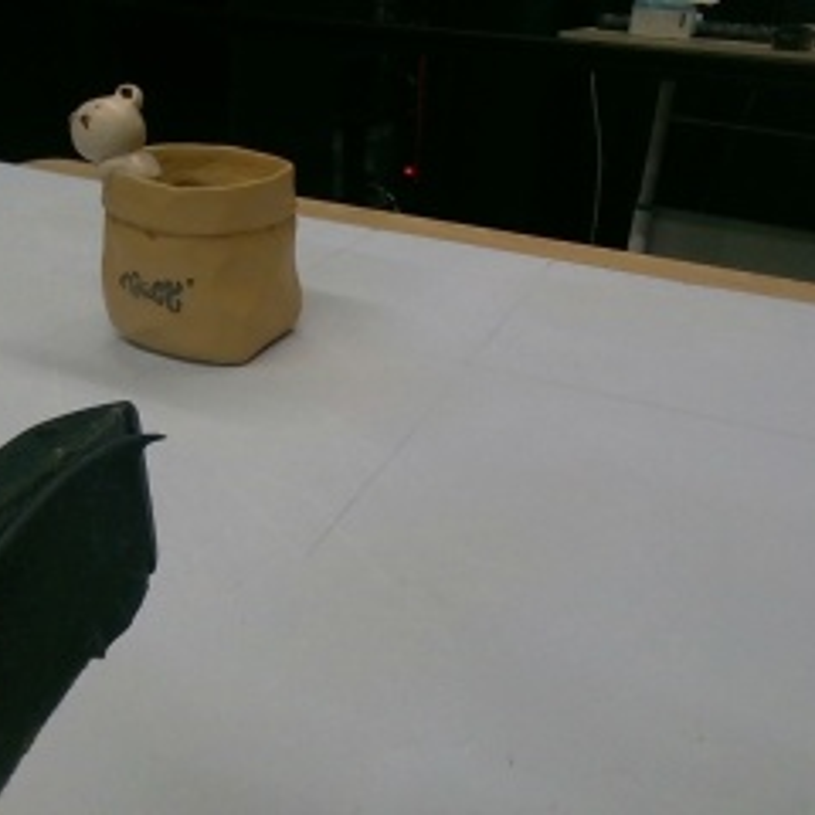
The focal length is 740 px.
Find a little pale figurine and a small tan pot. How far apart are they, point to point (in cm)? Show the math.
Little pale figurine: at (110, 127), depth ≈ 28.2 cm
Small tan pot: at (198, 236), depth ≈ 28.6 cm
Offset across the image ≈ 5.3 cm
Depth offset = 28.6 - 28.2 = 0.4 cm
Straight-line distance = √(offset across the image² + depth offset²) = √(5.3² + 0.4²) = 5.3 cm
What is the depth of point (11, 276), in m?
0.389
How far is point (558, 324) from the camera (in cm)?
36.9
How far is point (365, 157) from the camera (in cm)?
196.2
